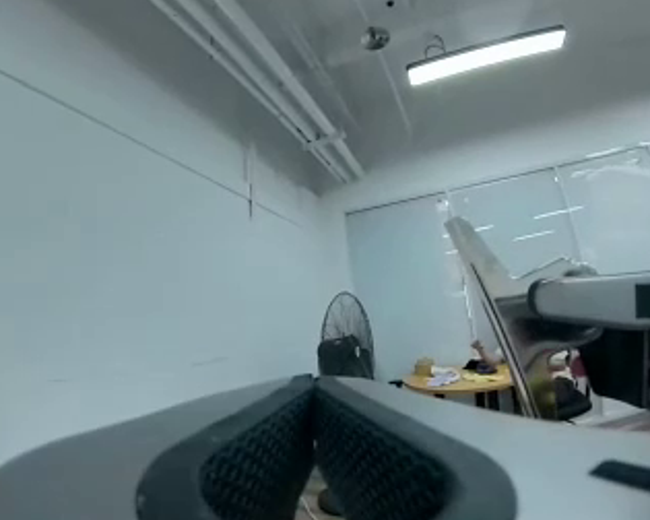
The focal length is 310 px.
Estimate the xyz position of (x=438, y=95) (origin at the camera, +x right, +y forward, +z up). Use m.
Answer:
(1.330, 3.169, 1.855)

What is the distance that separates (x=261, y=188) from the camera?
249.9 cm

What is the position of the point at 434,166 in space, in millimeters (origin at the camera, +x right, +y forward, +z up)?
(1178, 3133, 983)

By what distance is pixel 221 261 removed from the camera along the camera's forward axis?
192.4cm

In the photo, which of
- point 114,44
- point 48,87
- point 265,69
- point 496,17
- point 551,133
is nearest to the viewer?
point 48,87

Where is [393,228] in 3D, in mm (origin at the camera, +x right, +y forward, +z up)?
(725, 3260, 332)

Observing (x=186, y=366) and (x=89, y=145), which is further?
(x=186, y=366)

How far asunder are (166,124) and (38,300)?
3.960 feet

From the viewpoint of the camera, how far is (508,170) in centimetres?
281.6

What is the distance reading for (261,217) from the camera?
7.959 ft

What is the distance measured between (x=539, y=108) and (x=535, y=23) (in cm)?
88.8

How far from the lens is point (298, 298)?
2770 mm

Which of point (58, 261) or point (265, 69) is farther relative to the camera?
point (265, 69)

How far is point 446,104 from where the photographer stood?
3125mm

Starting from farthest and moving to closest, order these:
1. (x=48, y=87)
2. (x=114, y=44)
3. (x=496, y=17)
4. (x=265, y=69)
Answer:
(x=496, y=17) > (x=265, y=69) > (x=114, y=44) > (x=48, y=87)

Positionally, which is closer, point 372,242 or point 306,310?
point 306,310

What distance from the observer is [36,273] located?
0.90 meters

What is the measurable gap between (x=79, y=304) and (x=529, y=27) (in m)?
4.20

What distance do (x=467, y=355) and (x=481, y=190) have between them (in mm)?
1623

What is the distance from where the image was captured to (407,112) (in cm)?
330.5

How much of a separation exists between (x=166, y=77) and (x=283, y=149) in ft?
5.00

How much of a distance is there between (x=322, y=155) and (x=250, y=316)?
1657 mm

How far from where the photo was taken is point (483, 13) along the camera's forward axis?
7.129 ft
